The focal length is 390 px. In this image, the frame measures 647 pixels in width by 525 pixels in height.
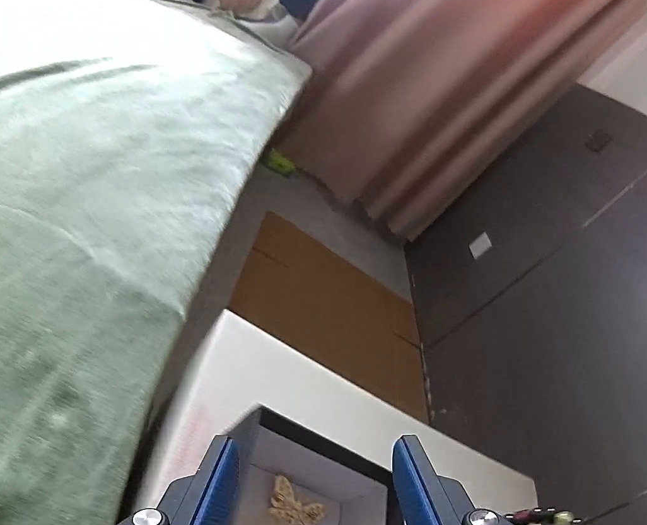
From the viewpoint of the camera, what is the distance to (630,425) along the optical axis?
0.542 m

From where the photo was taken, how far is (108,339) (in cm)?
20.3

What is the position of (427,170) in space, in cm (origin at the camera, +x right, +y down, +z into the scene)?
(41.4, -38.2, 150.5)

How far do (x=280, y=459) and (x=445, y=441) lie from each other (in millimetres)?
210

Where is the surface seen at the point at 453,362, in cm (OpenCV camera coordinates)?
(39.8, 29.0, 110.6)

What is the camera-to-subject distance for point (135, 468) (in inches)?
7.37

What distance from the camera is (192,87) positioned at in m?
0.555

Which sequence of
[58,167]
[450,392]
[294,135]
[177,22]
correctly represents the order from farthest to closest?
[294,135] > [450,392] > [177,22] > [58,167]

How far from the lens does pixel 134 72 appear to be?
0.478 m

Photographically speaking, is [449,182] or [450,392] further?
[449,182]

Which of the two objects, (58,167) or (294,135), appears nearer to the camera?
(58,167)

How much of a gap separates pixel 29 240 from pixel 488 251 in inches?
50.96

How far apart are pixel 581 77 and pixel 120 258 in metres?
1.730

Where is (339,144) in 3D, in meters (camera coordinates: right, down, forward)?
(0.063, -0.467, 1.475)

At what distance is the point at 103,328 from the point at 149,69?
1.611 ft

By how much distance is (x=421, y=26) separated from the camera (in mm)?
1191

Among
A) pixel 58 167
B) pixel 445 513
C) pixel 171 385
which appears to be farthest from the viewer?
pixel 58 167

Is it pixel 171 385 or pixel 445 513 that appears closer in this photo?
pixel 445 513

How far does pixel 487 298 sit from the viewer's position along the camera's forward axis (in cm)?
114.1

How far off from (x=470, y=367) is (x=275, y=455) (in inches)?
38.31

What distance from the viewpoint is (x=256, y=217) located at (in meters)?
1.223

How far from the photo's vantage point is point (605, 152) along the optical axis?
986 millimetres

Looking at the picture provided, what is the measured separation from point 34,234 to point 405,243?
167.7 cm
